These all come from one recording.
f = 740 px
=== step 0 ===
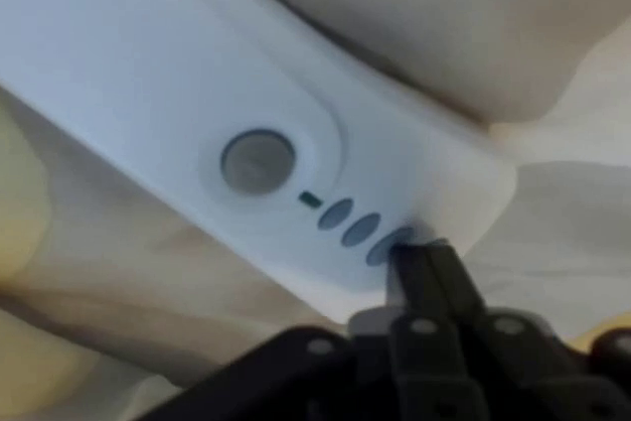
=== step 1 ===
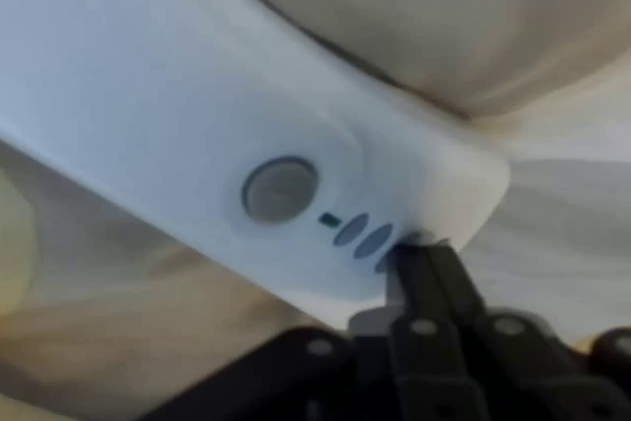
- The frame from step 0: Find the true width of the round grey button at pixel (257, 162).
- 1.5 cm
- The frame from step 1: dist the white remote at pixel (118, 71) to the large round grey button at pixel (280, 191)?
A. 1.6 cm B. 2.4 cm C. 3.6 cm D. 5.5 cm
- C
